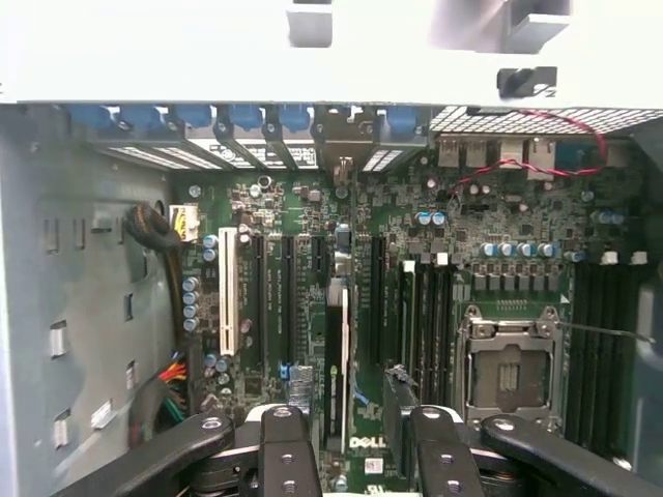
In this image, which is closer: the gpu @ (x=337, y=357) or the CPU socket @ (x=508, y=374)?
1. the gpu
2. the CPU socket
1
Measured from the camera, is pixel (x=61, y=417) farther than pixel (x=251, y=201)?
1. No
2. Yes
1
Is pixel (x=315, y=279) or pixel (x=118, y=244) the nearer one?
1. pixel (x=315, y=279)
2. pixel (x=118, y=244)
2
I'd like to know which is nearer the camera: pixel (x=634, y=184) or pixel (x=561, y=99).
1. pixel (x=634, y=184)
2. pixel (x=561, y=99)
2
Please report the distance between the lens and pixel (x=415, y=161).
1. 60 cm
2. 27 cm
2
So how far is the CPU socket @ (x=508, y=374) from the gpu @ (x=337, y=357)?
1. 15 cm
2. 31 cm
1
